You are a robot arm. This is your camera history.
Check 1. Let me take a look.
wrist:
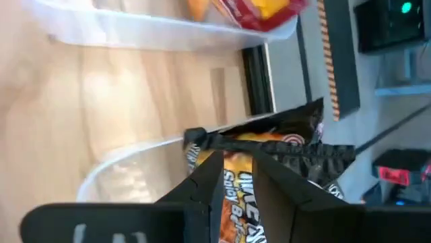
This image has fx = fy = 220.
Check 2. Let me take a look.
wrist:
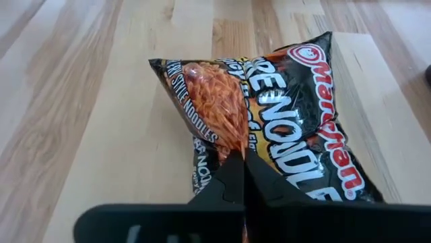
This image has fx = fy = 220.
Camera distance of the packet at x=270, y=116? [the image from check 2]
about 0.11m
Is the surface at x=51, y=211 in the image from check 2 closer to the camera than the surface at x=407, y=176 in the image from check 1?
yep
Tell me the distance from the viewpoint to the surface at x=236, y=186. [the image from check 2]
about 0.07m
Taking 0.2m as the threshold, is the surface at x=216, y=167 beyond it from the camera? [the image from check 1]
nope
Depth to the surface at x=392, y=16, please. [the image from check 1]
about 1.81m
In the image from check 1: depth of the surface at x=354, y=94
about 2.07m
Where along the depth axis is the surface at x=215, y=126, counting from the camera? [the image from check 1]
about 0.24m
